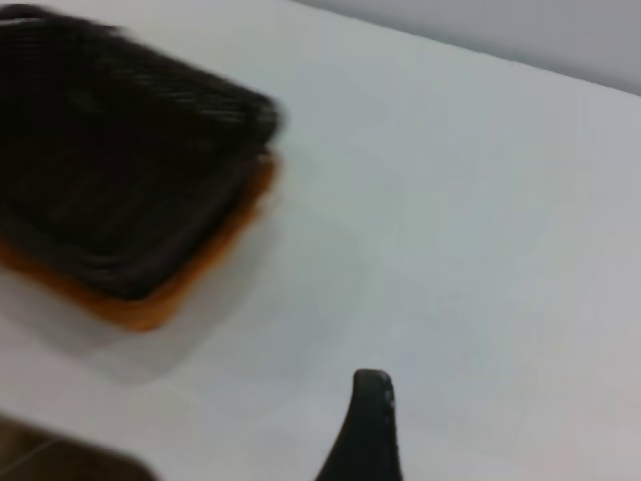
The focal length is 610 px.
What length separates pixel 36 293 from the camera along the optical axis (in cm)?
51.8

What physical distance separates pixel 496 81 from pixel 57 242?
54.5 cm

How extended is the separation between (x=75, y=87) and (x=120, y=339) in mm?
239

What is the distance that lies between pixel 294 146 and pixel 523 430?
1.139 feet

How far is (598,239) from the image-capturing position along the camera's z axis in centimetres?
60.2

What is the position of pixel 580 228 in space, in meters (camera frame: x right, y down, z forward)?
(0.262, -0.017, 0.608)

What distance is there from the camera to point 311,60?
2.362 ft

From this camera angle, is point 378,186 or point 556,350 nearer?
point 556,350

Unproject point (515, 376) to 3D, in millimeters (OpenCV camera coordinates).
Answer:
(167, 109, 512)

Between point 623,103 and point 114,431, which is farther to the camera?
point 623,103

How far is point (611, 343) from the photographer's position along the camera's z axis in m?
0.54

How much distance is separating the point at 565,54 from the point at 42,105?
23.42 inches

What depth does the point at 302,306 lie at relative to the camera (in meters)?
0.53

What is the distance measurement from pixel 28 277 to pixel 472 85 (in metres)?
0.53

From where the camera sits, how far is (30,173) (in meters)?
0.55

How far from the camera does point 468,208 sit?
61.0 cm

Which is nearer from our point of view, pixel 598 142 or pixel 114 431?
pixel 114 431

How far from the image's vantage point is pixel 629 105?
72.0 centimetres

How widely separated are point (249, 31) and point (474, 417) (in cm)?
51.3

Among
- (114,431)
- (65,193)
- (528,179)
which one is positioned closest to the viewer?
(114,431)

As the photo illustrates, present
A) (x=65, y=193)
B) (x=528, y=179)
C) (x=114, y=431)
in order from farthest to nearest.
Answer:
(x=528, y=179)
(x=65, y=193)
(x=114, y=431)

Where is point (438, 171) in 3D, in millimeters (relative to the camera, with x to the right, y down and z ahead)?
(128, -77, 636)

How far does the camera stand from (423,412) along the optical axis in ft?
1.60
